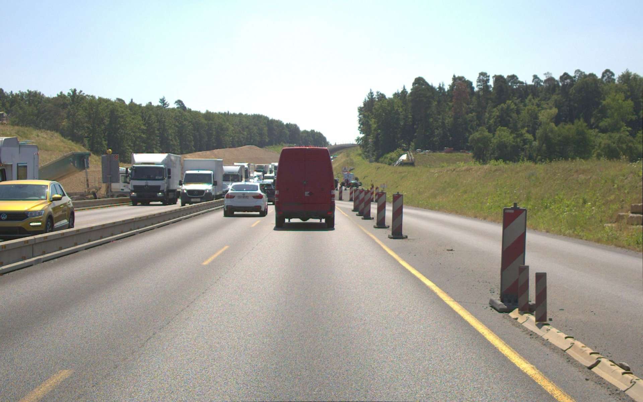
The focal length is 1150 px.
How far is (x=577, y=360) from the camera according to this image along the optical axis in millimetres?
9908

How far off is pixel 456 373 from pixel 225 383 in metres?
1.95

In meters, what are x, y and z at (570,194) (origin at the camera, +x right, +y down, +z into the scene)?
(11.63, -0.10, 53.13)

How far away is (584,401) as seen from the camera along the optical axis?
26.4ft

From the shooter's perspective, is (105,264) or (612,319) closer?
(612,319)

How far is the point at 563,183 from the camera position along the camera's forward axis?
191ft

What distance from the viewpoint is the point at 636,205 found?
139 ft

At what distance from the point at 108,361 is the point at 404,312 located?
15.3ft

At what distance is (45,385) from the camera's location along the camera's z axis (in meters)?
8.65

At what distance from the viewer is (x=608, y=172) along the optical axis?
5322 cm

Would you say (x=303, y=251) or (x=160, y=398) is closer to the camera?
(x=160, y=398)

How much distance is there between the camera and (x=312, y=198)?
119ft

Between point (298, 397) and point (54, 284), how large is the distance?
9457 mm

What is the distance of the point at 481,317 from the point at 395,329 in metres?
1.50

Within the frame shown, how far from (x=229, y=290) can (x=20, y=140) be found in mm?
21347

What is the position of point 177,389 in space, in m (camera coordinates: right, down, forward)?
(-1.04, 1.40, 8.43)

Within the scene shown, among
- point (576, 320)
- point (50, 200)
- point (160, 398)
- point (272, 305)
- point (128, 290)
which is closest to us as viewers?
point (160, 398)

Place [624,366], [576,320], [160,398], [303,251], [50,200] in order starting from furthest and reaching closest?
[50,200], [303,251], [576,320], [624,366], [160,398]

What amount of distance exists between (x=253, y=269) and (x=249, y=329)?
7.87m

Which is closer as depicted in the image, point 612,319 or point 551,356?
point 551,356

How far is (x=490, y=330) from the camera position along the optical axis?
1201 centimetres

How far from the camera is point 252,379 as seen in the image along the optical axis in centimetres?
890

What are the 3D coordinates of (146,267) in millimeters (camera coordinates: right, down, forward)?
(-3064, 1240, 20381)
